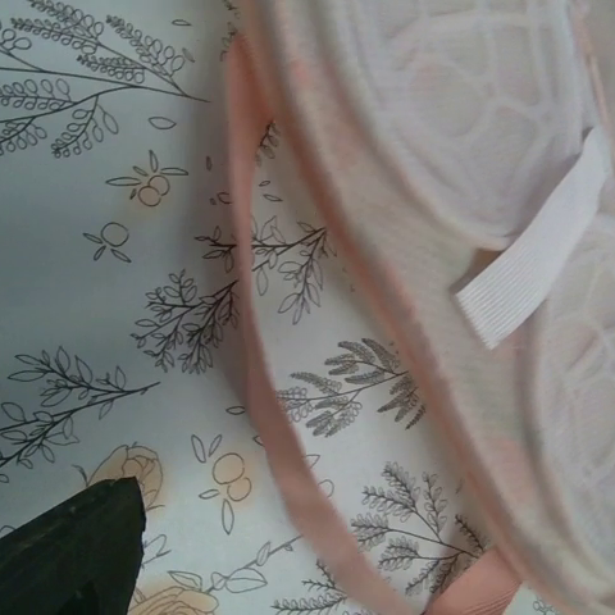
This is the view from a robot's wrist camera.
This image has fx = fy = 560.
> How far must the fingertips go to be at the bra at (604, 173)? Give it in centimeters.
roughly 22.6 cm
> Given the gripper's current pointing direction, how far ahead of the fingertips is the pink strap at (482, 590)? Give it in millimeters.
Approximately 70 mm.
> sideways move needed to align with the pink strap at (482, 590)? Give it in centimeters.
Probably 3.9 cm right.
